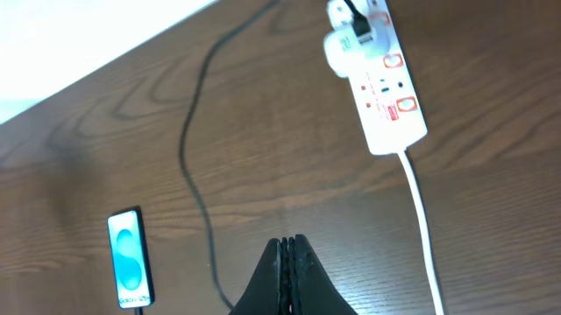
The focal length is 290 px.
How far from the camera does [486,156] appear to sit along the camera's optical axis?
30.8 centimetres

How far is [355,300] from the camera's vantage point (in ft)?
1.134

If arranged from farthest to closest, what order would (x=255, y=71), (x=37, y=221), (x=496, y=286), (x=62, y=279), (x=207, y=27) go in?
(x=37, y=221)
(x=62, y=279)
(x=207, y=27)
(x=255, y=71)
(x=496, y=286)

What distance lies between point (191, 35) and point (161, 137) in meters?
0.178

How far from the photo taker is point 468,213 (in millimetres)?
310

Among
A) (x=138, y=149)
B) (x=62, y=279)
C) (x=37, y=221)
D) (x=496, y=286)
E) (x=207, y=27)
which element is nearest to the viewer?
(x=496, y=286)

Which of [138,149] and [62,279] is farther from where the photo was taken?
[62,279]

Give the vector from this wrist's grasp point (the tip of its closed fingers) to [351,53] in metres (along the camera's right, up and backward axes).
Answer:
(0.082, 0.148, -0.217)

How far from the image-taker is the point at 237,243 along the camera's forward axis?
0.410 meters

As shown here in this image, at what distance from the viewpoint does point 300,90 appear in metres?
0.392

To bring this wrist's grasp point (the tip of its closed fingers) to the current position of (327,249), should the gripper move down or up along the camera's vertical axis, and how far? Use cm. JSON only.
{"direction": "down", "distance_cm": 8.5}

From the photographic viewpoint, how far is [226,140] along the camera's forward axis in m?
0.430

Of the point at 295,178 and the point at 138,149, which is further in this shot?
the point at 138,149

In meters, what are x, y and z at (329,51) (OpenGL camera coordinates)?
(0.059, 0.121, -0.326)

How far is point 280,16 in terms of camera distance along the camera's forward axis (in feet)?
1.348

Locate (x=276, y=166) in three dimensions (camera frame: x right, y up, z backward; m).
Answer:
(-0.002, -0.015, -0.397)

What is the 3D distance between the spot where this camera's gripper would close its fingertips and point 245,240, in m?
0.326

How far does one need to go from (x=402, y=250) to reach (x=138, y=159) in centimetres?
43.2

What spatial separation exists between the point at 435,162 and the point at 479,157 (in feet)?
0.145

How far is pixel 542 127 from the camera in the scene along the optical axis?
0.960 ft

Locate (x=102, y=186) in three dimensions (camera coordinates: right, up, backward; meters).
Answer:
(-0.324, -0.057, -0.521)

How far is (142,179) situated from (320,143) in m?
0.314

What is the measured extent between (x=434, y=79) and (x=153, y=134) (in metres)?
0.427

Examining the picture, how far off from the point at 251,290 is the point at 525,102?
368 millimetres

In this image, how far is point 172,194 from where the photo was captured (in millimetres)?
460

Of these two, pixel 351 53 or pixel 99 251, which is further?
pixel 99 251

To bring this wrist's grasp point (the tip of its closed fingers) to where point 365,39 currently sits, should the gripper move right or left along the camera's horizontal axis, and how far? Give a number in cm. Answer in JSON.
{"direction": "right", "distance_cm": 9.5}
